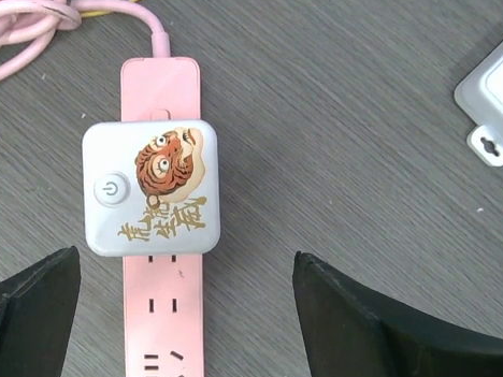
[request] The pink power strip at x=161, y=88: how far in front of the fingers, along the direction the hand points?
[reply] 11.7 centimetres.
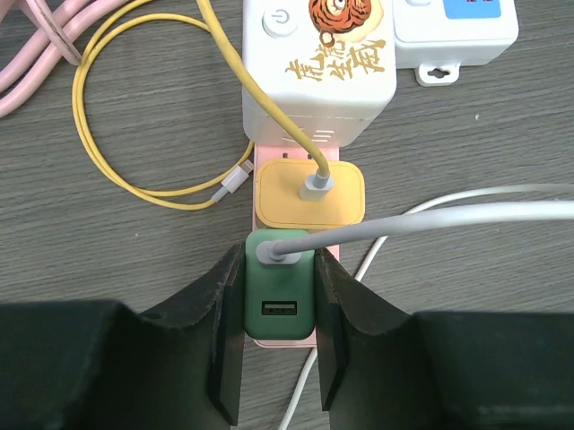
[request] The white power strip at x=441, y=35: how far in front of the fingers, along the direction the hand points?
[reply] 11.8 centimetres.
